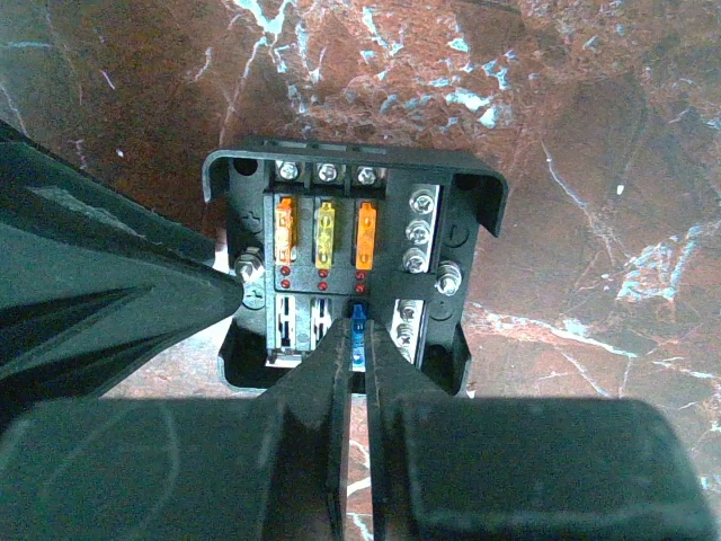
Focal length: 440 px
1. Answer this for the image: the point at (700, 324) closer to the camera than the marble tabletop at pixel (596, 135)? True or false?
False
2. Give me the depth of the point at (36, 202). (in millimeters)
Approx. 90 mm
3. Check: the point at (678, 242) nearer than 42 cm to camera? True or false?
True
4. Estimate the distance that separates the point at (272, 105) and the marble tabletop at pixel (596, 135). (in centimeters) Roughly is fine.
Approx. 11 cm
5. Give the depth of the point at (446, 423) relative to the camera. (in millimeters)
Approx. 40 mm
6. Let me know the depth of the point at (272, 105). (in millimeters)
Approx. 146 mm
